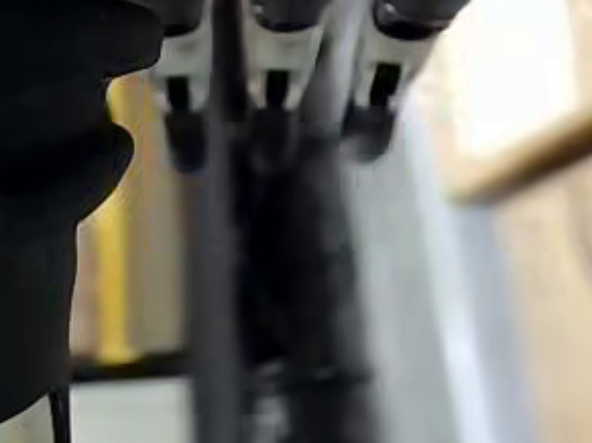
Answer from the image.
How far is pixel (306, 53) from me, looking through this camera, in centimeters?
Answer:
13.3 centimeters
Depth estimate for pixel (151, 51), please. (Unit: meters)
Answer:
0.069 meters
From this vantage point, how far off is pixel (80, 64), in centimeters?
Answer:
5.9 centimeters
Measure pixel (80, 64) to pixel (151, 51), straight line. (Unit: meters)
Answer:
0.012 meters
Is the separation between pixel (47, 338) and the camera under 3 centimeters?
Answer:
nope
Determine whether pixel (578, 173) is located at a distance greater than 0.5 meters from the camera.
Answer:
nope
